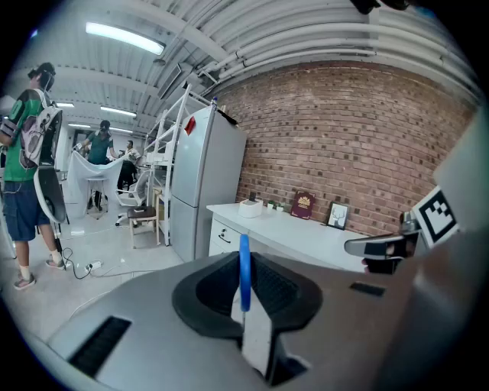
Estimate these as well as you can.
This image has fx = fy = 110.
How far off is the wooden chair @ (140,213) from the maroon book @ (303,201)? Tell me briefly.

Roughly 69.6 inches.

